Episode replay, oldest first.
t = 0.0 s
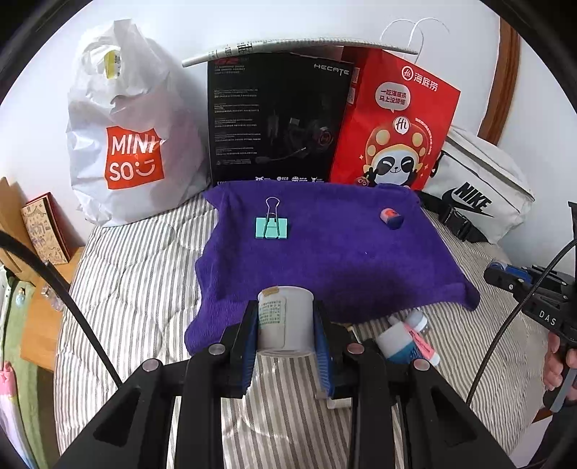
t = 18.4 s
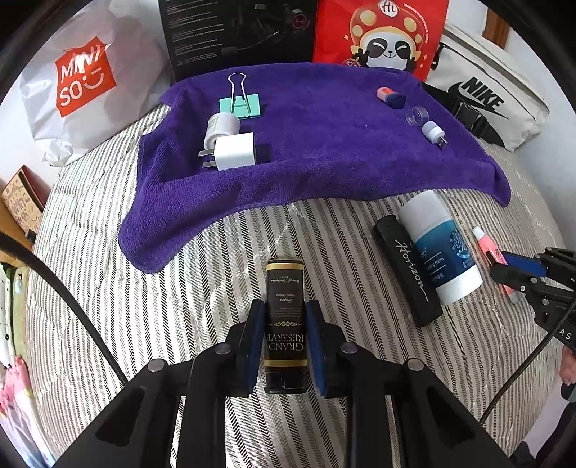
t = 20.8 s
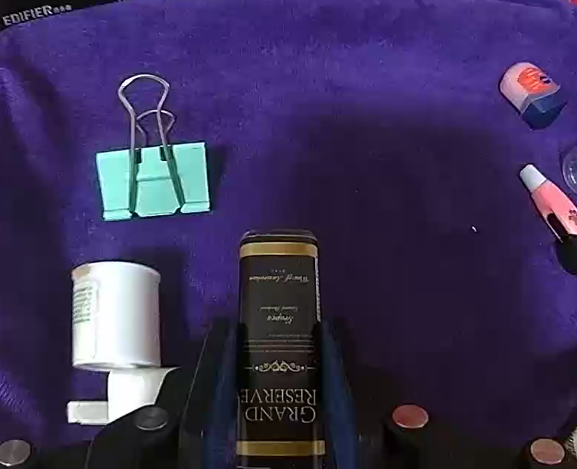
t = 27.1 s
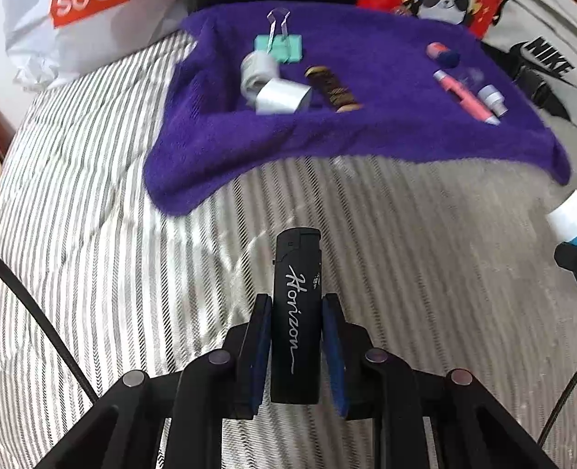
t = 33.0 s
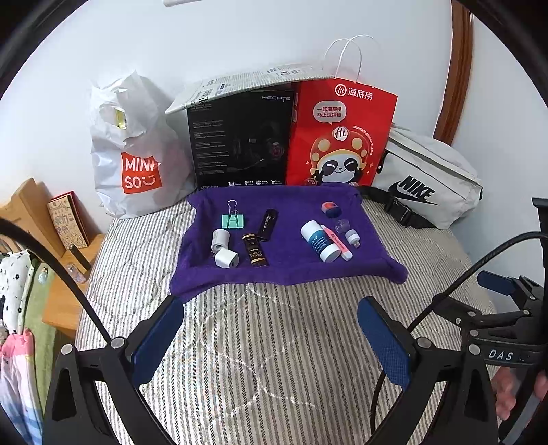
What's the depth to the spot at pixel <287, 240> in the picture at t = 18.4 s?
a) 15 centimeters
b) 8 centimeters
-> a) 15 centimeters
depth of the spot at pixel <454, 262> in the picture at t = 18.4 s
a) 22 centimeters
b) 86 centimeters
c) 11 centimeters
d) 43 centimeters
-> c) 11 centimeters
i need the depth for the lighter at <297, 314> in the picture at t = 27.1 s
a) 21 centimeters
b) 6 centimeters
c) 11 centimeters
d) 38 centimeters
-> c) 11 centimeters
